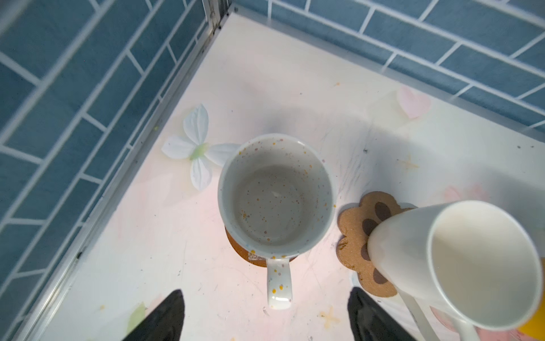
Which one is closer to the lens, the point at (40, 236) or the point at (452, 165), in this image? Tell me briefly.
Should be the point at (40, 236).
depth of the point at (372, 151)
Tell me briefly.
Somewhere near 27.0 cm.
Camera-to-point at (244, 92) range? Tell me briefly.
Close to 28.4 cm.
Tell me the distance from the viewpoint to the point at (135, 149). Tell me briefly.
26.5 cm.
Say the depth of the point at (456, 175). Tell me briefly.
It's about 26.7 cm away.
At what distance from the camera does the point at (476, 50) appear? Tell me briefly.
Close to 25.1 cm.
